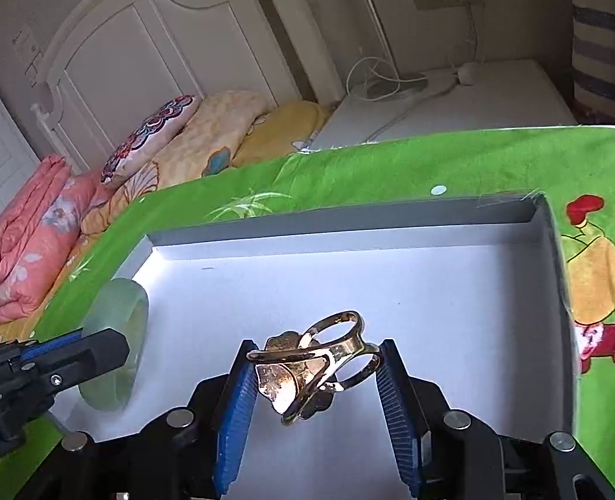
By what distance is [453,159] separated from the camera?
24.1 centimetres

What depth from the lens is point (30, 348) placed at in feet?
0.448

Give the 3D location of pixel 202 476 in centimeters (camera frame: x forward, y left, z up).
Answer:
(6.4, 2.3, -4.8)

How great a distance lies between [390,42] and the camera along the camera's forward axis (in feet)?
2.589

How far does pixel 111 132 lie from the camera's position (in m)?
1.323

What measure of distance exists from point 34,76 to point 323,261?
6.440ft

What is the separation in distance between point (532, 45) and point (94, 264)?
993 mm

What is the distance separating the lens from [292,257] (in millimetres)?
229

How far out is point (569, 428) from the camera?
0.076 m

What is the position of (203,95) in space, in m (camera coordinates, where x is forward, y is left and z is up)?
(1.065, 0.339, 0.503)

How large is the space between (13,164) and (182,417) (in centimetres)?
241.3

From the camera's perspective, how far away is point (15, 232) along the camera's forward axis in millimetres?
820

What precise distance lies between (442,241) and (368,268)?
0.142ft

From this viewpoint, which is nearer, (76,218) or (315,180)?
(315,180)

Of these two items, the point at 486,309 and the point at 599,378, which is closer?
the point at 599,378

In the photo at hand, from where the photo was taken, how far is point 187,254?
10.78 inches

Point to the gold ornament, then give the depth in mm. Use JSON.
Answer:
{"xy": [308, 368], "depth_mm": 106}

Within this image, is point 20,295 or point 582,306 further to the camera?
point 20,295

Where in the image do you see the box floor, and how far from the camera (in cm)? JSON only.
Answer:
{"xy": [431, 298], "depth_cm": 16.5}
